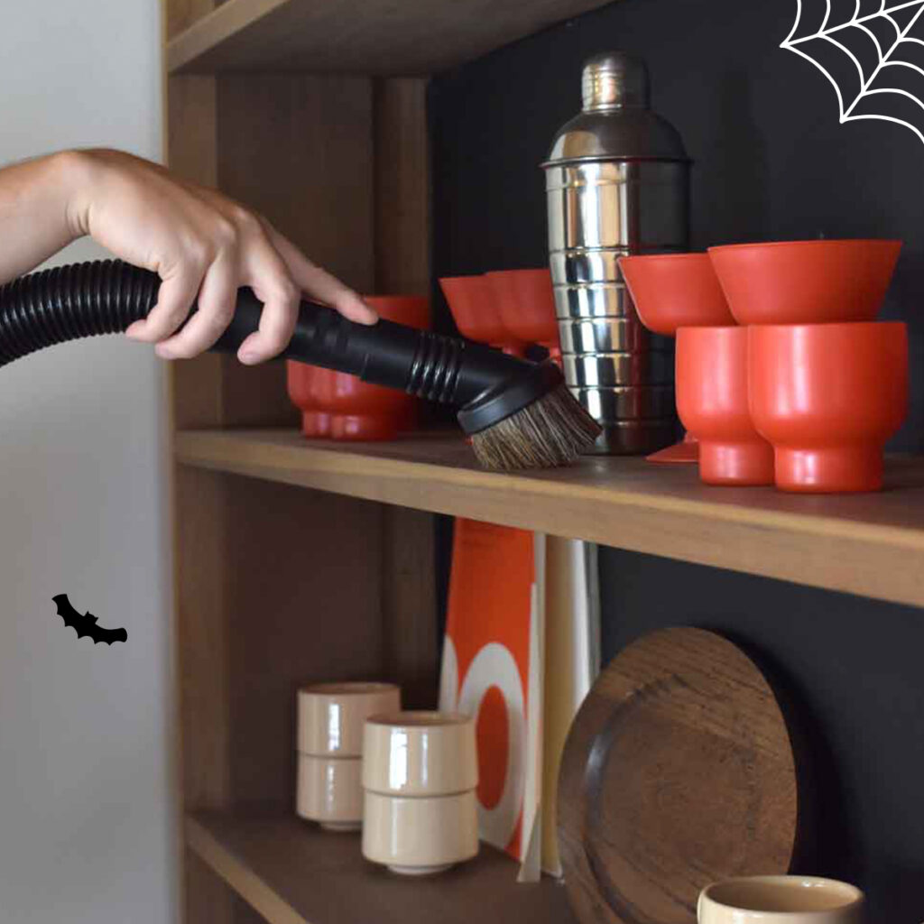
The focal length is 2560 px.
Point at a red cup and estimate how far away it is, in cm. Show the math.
Position in the image: (675, 309)
Opposite edges: (672, 254), (686, 462)
Apparent size = √((686 − 672)² + (462 − 254)²) = 208 px
Real size ≈ 11.1 cm
Depth = focal length × real size / apparent size = 2560 × 11.1 / 208 = 136.6 cm
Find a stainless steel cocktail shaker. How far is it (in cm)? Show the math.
Position in the image: (604, 226)
Opposite edges: (612, 54), (620, 454)
Apparent size = √((620 − 612)² + (454 − 54)²) = 400 px
Real size ≈ 23.0 cm
Depth = focal length × real size / apparent size = 2560 × 23.0 / 400 = 147.2 cm
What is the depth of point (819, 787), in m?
1.521
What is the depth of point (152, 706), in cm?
213.3
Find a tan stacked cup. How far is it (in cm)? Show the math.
Position in the image: (420, 791)
Opposite edges: (418, 874), (421, 711)
Apparent size = √((421 − 418)² + (874 − 711)²) = 163 px
Real size ≈ 11.2 cm
Depth = focal length × real size / apparent size = 2560 × 11.2 / 163 = 175.9 cm
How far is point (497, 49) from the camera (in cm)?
191.6
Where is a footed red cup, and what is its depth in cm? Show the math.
Position in the image: (828, 401)
Opposite edges: (822, 492), (834, 325)
Apparent size = √((834 − 822)² + (492 − 325)²) = 167 px
Real size ≈ 7.9 cm
Depth = focal length × real size / apparent size = 2560 × 7.9 / 167 = 121.1 cm
